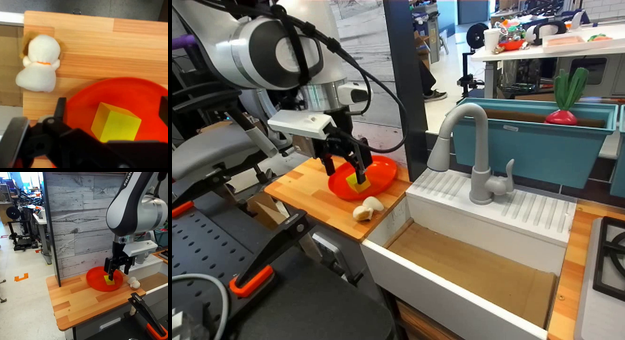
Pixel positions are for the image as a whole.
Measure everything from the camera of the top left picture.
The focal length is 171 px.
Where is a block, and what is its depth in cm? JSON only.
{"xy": [121, 123], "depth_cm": 19.8}
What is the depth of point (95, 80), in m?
0.24
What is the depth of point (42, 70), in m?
0.21
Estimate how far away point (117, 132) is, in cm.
20.0
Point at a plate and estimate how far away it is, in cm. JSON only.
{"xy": [134, 91], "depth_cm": 24.2}
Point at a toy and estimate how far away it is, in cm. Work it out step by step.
Position in the image: (39, 70)
Edges: (32, 91), (50, 36)
Span in the image = sqrt((50 - 32)^2 + (91 - 36)^2) = 58 px
True span ≈ 7.2 cm
Distance from the camera = focal length * true span / span in the image = 171 * 7.2 / 58 = 21.2 cm
